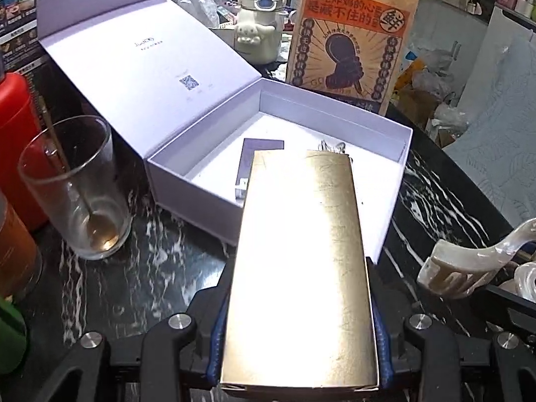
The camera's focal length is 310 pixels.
Question: What's the minimum gripper opening that fits around the gold rectangular box (inches)? Leave out the unit.
Answer: 1.7

Question: Tell me how far into the scene the gold rectangular box sits, measured from the camera. Answer in inches. Leave out the unit.
Answer: 3.2

